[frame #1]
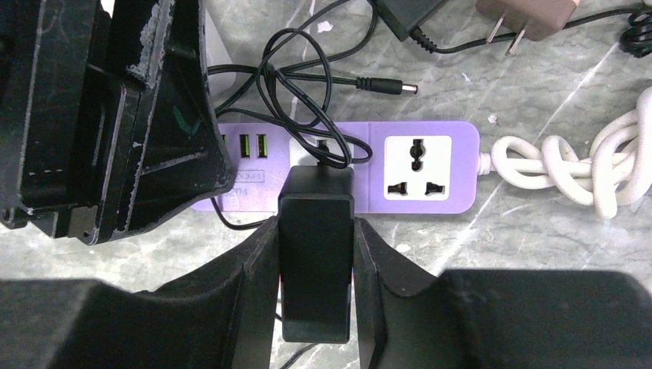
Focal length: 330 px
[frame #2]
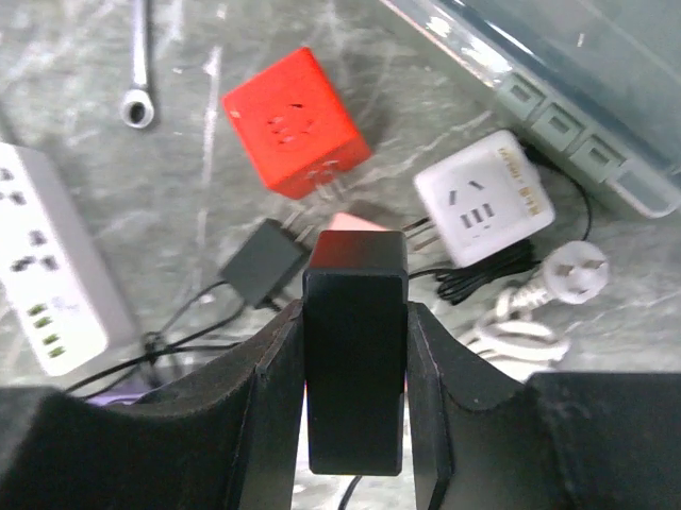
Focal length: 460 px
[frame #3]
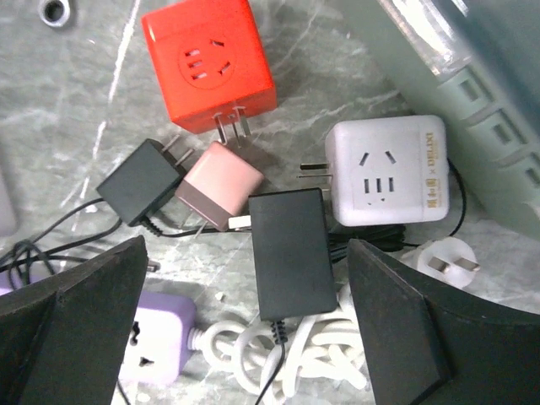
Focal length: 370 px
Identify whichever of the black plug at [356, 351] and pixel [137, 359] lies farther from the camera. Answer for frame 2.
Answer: pixel [137, 359]
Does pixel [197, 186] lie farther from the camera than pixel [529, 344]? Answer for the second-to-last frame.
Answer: yes
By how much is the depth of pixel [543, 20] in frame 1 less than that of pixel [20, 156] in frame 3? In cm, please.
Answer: 10.1
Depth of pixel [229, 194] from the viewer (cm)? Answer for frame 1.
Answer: 18.2
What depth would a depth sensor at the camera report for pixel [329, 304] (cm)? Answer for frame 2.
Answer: 13.1
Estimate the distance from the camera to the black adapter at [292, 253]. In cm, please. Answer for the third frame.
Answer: 20.7
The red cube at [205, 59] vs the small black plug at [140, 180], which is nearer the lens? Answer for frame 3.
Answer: red cube
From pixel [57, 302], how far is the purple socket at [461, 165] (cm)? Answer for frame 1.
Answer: 16.8
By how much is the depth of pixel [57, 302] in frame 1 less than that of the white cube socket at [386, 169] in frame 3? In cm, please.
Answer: 15.9
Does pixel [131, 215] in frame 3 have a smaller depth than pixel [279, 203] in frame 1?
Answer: no
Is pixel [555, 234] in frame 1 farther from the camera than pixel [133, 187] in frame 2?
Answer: no
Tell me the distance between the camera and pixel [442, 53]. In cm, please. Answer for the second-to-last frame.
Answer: 20.2
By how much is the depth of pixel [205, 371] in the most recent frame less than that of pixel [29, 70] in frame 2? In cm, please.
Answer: 9.7
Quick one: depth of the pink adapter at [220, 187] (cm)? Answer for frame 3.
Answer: 22.7
